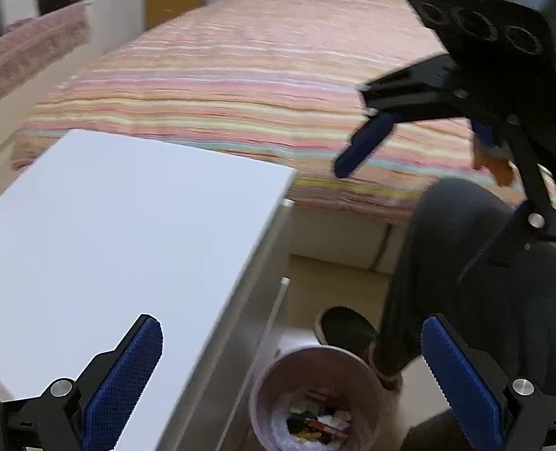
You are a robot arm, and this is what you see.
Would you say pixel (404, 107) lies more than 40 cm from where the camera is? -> no
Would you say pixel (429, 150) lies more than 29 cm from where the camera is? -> yes
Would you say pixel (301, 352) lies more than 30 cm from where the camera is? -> yes
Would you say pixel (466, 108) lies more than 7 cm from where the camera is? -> yes
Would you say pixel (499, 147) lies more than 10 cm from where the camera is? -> yes
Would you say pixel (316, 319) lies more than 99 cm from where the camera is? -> no
